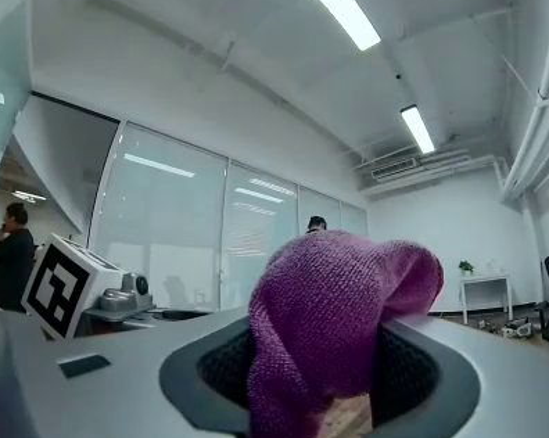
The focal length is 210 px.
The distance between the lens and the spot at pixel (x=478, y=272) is 2.58 m.
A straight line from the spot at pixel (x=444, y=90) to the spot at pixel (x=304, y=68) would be 1.98 m long.
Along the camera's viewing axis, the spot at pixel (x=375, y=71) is 2.06 m out.
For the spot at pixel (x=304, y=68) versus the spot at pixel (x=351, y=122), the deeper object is the spot at pixel (x=351, y=122).
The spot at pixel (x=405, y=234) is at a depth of 3.82 m.
